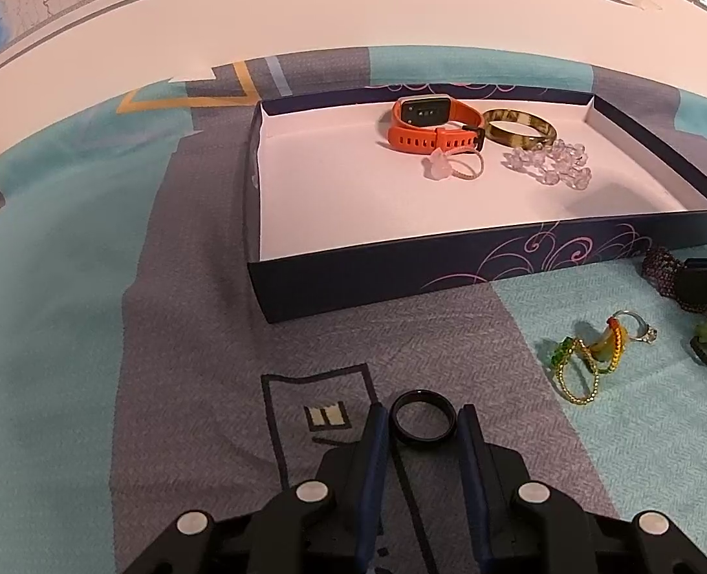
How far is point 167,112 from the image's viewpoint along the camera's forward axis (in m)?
0.319

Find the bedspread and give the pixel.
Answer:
[61, 353]

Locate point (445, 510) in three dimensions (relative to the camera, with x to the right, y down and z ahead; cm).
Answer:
(2.6, 6.7, 10.3)

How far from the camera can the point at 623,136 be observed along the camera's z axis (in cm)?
26.8

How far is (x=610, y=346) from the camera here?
12.8 centimetres

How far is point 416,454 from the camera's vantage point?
11.7 cm

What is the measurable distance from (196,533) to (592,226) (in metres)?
0.181

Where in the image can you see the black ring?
(424, 416)

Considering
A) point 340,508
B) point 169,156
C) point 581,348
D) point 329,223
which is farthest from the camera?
point 169,156

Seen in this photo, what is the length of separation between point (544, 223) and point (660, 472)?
4.28 inches

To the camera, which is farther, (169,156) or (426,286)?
(169,156)

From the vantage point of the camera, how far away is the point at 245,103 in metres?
0.333

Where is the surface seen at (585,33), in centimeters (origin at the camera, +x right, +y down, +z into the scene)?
(24.3, -29.7, 32.4)

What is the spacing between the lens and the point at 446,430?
0.122 meters

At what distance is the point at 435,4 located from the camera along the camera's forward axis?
1.002ft

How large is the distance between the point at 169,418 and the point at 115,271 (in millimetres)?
103

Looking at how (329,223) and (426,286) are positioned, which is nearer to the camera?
(426,286)

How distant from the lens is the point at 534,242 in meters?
0.153

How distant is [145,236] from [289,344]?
125 mm
